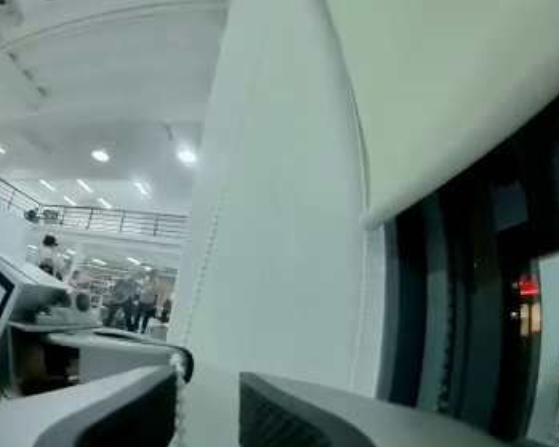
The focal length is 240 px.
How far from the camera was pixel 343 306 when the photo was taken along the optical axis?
0.879ft

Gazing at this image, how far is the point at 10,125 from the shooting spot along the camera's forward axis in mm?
1353

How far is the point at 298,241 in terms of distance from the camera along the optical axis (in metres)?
0.286

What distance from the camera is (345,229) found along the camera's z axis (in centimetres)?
29.9

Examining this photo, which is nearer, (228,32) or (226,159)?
(226,159)

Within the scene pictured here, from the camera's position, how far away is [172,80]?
1561mm

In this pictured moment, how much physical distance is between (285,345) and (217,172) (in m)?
0.222

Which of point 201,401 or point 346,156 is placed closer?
point 201,401

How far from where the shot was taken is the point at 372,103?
0.941 ft

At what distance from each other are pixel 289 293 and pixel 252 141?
202mm

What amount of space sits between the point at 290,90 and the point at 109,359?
1.332 feet

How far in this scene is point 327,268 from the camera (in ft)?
0.920

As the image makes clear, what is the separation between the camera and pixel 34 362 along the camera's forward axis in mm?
90

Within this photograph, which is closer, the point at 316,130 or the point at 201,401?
the point at 201,401

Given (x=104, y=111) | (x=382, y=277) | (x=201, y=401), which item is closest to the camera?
(x=201, y=401)

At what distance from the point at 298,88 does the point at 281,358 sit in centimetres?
37.6

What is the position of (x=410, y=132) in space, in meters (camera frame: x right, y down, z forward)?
(0.121, -0.083, 0.217)

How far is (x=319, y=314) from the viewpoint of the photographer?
26.1 cm

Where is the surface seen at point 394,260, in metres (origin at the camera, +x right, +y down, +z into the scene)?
(0.132, 0.039, 0.275)

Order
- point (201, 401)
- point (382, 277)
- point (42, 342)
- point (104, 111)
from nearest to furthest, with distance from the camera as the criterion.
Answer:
point (42, 342)
point (201, 401)
point (382, 277)
point (104, 111)

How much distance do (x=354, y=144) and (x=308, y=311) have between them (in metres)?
0.232

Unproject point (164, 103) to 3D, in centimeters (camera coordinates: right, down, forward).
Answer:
(-80.6, -92.8, 159.9)

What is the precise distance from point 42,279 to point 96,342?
0.251ft
